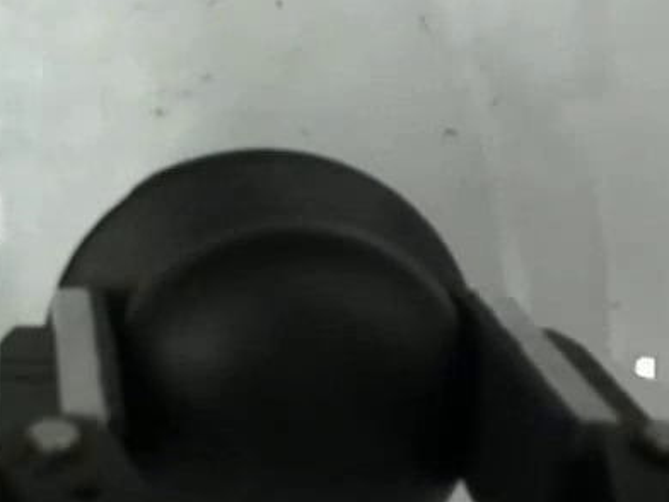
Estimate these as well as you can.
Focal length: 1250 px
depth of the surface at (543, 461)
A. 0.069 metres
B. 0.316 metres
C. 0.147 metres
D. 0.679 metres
C
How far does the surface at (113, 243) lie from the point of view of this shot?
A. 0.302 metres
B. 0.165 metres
B
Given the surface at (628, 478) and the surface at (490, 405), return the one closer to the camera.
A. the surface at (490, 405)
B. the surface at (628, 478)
B
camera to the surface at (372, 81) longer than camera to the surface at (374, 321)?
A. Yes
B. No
A
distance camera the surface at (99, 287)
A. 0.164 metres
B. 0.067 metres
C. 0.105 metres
A
